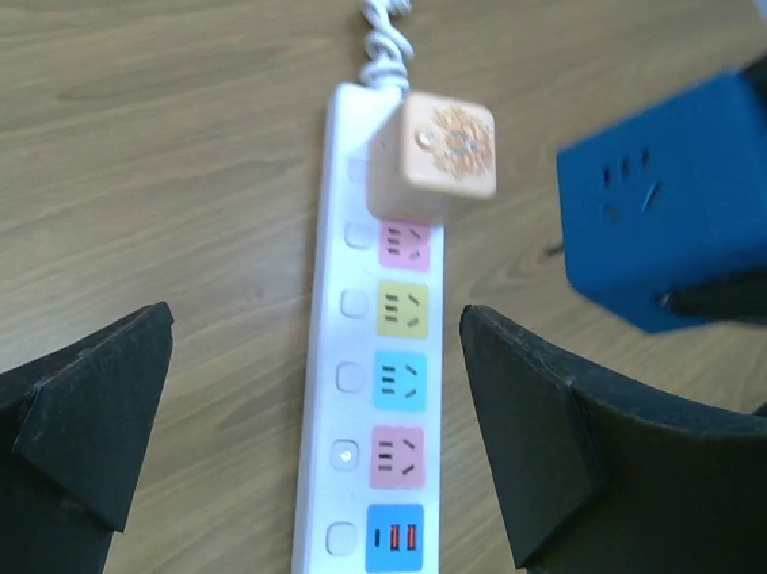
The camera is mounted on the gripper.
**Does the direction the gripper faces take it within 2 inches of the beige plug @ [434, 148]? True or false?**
False.

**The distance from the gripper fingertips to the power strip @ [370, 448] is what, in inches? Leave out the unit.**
6.8

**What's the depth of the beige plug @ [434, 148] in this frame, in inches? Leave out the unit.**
11.0

